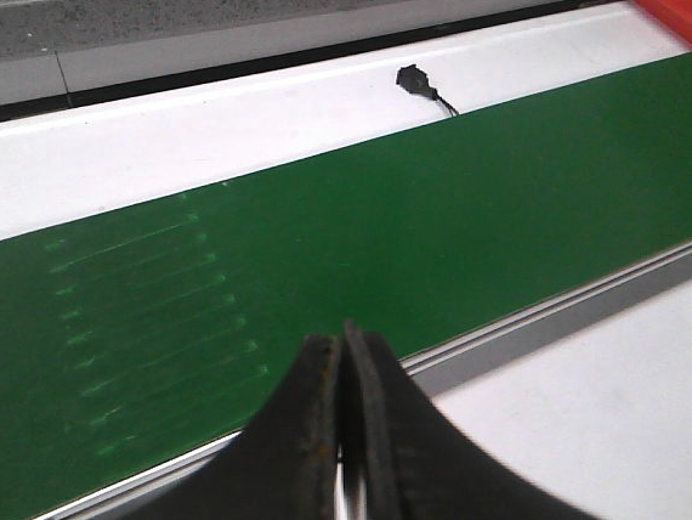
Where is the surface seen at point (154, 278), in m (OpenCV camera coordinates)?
(-0.099, 0.010, 0.309)

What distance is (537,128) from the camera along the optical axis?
0.412 m

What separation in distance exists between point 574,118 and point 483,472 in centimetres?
40.1

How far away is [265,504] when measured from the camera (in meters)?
0.064

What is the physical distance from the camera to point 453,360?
37.4cm

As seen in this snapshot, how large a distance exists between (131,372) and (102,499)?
0.055 meters

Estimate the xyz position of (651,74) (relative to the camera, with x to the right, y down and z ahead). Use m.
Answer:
(0.238, -0.145, 0.466)

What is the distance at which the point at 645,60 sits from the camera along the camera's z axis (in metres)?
0.603

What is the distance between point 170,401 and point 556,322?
232 mm

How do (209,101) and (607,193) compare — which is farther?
(209,101)

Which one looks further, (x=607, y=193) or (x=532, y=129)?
(x=532, y=129)

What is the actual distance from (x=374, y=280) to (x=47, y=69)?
1.036ft

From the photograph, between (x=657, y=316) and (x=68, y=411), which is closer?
(x=68, y=411)

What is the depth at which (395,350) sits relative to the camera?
0.298 metres

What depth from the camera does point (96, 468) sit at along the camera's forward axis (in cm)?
25.0

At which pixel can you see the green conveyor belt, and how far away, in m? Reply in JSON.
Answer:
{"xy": [312, 252], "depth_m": 0.329}

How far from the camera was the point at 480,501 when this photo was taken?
0.215 ft

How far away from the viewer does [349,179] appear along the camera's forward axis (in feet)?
1.196

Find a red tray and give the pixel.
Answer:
(680, 0)
